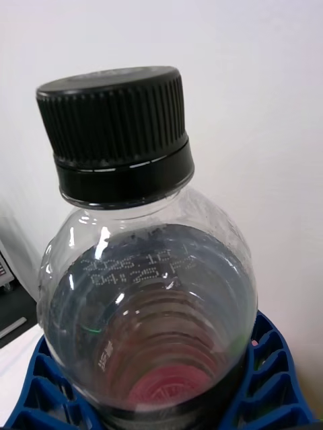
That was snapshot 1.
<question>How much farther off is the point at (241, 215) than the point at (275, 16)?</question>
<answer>~75 mm</answer>
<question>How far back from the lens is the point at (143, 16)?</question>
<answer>~211 mm</answer>
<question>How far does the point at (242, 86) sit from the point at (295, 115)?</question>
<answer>~41 mm</answer>
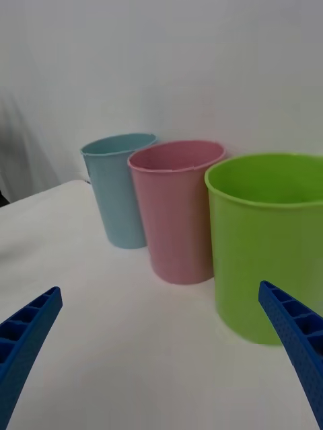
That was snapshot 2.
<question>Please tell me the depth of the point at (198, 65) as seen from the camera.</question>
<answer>~439 mm</answer>
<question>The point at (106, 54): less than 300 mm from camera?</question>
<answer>No</answer>
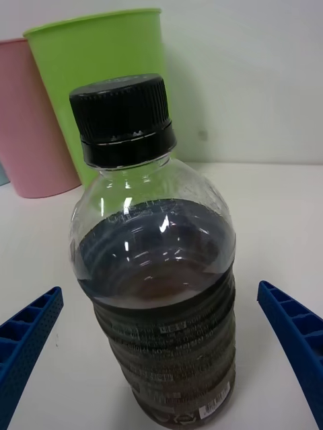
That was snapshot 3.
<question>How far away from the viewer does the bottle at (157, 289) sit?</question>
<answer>~87 mm</answer>
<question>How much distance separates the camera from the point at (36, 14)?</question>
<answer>~429 mm</answer>
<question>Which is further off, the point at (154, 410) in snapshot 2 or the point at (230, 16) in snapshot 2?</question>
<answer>The point at (230, 16) in snapshot 2</answer>
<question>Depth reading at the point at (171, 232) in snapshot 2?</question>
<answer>~423 mm</answer>
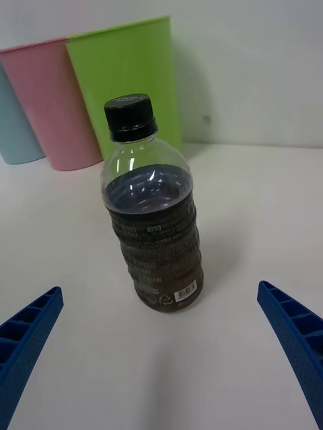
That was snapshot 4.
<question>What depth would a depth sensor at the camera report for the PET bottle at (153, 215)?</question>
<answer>~178 mm</answer>
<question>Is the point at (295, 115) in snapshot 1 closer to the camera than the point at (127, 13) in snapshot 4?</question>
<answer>Yes</answer>
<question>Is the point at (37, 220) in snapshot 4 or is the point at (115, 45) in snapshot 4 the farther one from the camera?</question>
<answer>The point at (37, 220) in snapshot 4</answer>
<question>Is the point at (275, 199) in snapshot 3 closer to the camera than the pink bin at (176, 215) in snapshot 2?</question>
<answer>Yes</answer>
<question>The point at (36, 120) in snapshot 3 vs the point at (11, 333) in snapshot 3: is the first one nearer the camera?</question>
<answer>No</answer>
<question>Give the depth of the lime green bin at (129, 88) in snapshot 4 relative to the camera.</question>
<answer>~368 mm</answer>
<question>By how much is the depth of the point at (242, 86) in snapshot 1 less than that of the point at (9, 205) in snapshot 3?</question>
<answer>267 mm</answer>
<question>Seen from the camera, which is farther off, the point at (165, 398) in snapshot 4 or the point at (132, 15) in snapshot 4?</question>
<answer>The point at (132, 15) in snapshot 4</answer>
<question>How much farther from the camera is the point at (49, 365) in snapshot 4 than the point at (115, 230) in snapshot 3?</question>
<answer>134 mm</answer>
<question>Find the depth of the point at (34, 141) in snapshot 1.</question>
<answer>~510 mm</answer>
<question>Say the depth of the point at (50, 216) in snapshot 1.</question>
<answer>~644 mm</answer>
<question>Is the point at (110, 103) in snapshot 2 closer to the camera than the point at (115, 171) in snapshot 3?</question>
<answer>No</answer>
